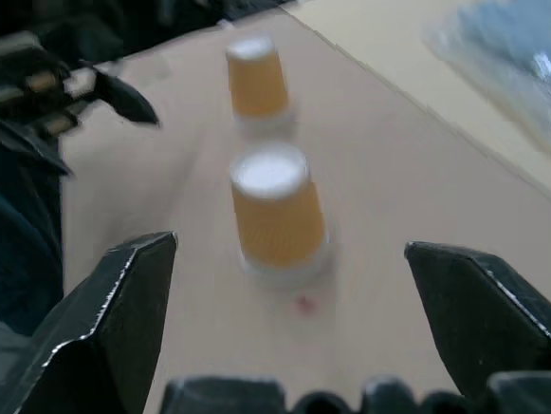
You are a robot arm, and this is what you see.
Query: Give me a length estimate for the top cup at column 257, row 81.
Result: 8.7cm.
